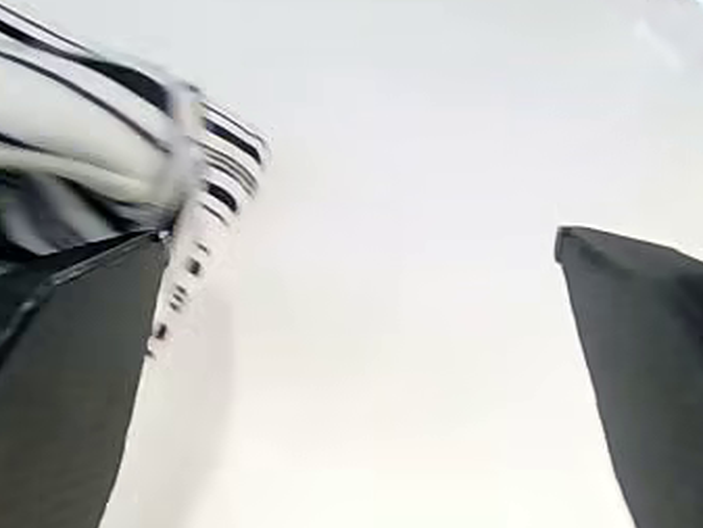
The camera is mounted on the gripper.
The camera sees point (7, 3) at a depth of 164 millimetres.
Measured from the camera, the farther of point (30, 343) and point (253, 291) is point (253, 291).
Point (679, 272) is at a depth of 72 millimetres.
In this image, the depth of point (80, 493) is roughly 79 millimetres.
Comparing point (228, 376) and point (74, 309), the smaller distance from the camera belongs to point (74, 309).
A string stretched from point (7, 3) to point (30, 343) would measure 137 millimetres.
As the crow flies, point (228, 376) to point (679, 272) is 109 millimetres.
